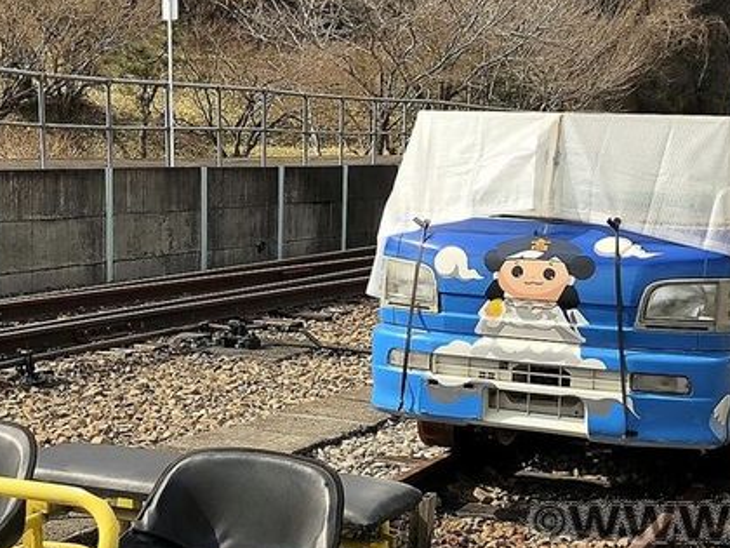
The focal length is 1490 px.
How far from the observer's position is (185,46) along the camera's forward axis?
50.9m

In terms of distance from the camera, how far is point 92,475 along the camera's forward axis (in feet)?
16.9

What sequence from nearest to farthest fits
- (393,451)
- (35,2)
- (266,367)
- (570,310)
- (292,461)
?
(292,461) → (570,310) → (393,451) → (266,367) → (35,2)

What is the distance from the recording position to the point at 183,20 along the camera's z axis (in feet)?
172

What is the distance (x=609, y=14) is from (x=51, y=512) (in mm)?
53950

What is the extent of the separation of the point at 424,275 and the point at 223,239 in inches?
541

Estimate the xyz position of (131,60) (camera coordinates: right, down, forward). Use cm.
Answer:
(-707, -641, 4624)

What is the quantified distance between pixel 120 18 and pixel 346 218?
41.6 ft

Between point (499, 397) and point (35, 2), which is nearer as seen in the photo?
point (499, 397)

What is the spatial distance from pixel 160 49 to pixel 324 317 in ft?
108

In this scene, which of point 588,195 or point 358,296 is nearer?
point 588,195

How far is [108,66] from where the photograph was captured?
44.3 m

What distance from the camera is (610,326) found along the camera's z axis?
8.01 m

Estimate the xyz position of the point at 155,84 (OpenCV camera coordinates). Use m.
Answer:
(-2.90, -2.60, 21.15)

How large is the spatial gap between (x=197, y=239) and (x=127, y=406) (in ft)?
34.4

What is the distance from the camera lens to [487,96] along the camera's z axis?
139 ft

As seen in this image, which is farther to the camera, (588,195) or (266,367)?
(266,367)

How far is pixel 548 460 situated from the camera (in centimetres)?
952

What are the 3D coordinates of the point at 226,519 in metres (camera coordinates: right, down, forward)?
(-0.43, 0.76, 4.57)

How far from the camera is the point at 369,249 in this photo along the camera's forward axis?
998 inches

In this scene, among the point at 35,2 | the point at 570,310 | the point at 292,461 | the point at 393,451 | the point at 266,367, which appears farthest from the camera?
the point at 35,2

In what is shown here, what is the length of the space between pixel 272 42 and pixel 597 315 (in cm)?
3839

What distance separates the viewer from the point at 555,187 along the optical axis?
8.49m
